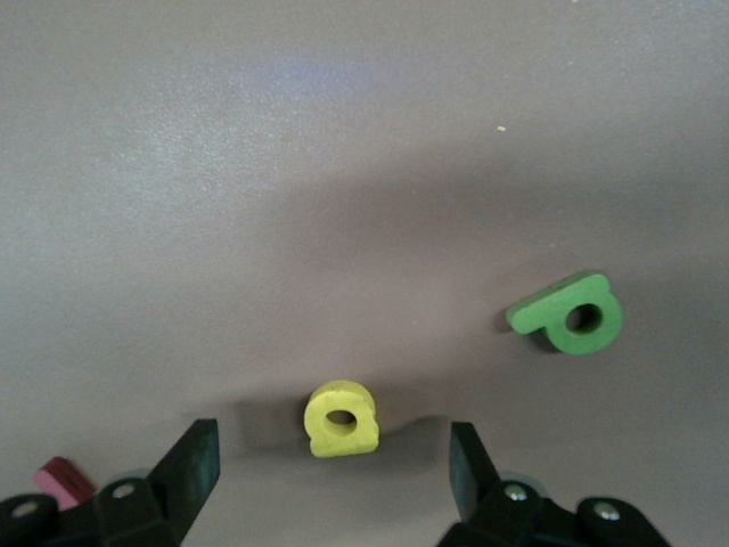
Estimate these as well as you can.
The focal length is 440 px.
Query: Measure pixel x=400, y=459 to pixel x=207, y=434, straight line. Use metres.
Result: 0.068
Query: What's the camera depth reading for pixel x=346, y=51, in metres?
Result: 0.132
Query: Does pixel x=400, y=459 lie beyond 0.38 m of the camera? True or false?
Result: False.
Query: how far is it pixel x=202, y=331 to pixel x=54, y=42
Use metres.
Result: 0.101
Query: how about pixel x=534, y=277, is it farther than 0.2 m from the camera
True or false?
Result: False.
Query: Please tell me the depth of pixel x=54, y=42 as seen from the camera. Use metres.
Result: 0.135
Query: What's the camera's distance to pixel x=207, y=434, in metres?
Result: 0.141
